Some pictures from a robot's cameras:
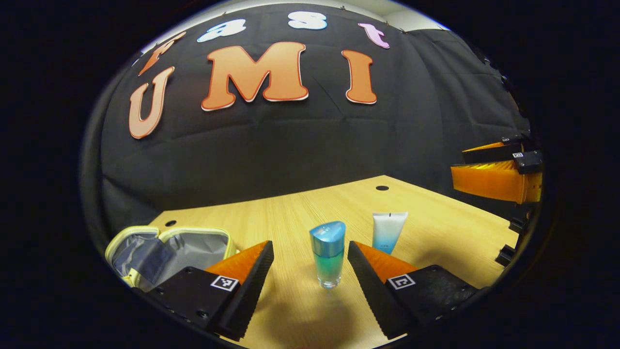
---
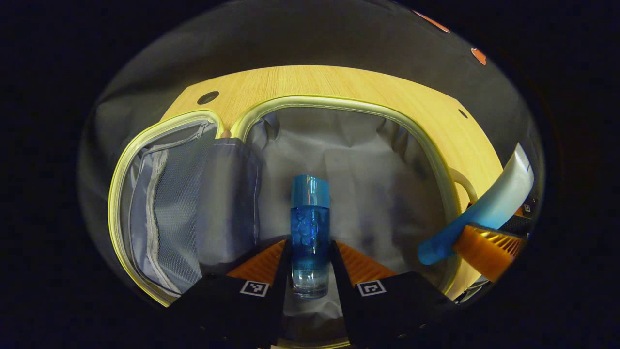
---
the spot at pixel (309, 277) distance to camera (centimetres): 10.8
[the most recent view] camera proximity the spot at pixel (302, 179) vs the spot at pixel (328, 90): spot at pixel (302, 179)
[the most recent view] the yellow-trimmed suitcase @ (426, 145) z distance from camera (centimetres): 14.6
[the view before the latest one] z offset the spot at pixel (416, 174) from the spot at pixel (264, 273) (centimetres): 64.9
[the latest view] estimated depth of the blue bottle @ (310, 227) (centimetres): 13.1
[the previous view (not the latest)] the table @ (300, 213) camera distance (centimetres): 47.5
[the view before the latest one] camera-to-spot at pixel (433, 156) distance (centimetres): 64.8
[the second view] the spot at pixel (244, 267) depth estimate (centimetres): 8.3
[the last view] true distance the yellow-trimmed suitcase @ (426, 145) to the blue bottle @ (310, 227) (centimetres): 17.1
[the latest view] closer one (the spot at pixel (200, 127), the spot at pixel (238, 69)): spot at pixel (200, 127)
